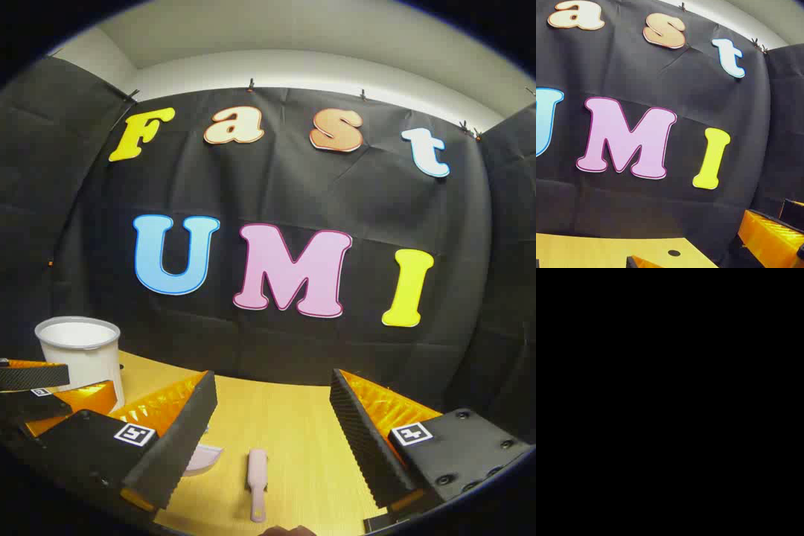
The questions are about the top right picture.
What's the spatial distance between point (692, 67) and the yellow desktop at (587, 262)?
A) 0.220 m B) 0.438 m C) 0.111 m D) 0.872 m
D)
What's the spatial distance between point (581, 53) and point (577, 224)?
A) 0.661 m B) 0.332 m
A)
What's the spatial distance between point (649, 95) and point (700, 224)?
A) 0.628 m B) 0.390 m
A)
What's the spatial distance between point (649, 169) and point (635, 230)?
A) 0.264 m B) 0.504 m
A)
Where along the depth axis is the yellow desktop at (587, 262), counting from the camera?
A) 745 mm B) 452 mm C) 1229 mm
B)
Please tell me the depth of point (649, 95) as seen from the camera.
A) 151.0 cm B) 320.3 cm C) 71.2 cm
C)
